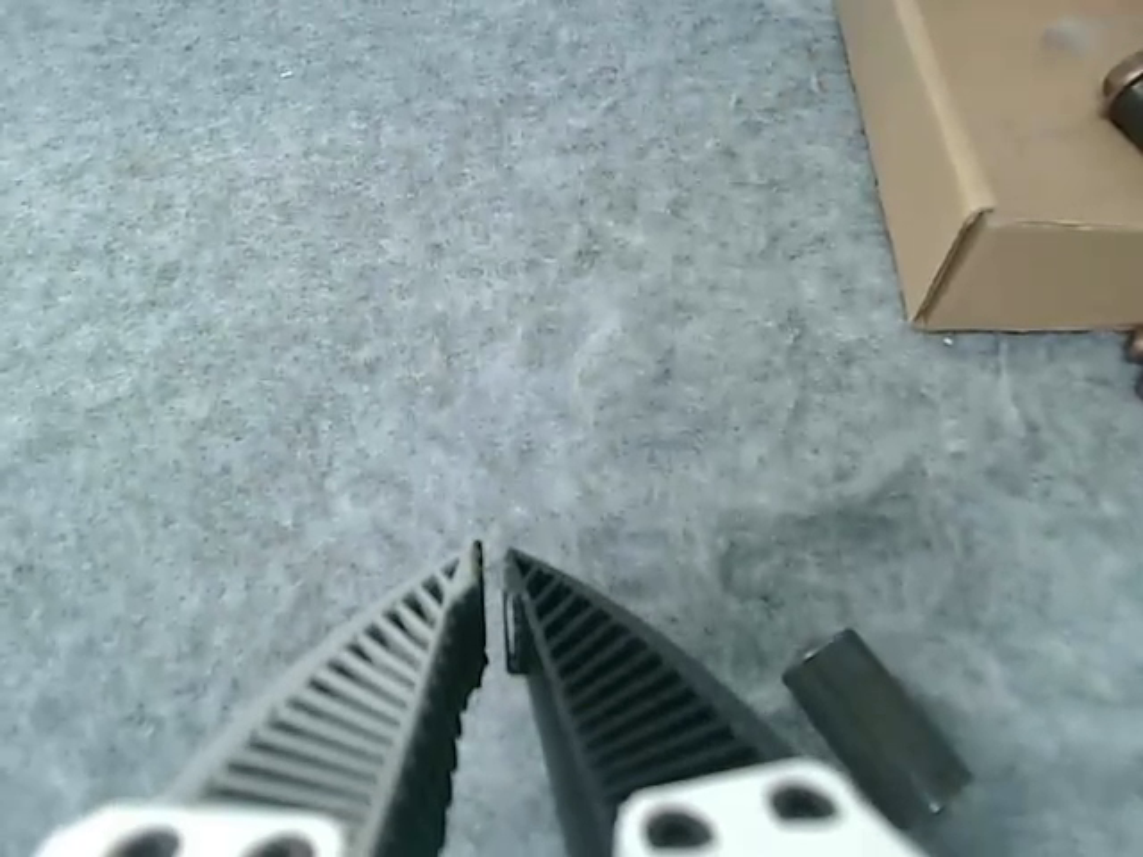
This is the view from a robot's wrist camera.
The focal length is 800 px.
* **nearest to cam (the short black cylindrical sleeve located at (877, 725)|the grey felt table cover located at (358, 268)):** the short black cylindrical sleeve
